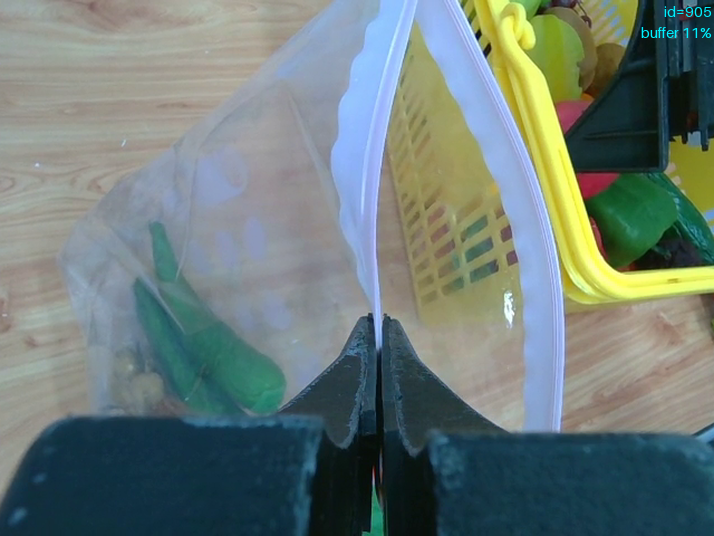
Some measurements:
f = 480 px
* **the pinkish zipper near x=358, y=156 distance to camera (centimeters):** 12
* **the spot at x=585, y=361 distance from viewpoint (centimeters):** 49
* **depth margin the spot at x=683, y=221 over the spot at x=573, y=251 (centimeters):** 19
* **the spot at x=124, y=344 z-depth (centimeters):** 36
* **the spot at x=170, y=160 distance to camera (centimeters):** 41
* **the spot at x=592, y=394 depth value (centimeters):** 48
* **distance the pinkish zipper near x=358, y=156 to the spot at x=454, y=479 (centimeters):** 10
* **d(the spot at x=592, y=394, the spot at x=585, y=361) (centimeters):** 3
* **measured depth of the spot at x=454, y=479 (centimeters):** 3
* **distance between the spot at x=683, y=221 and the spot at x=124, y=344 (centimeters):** 47
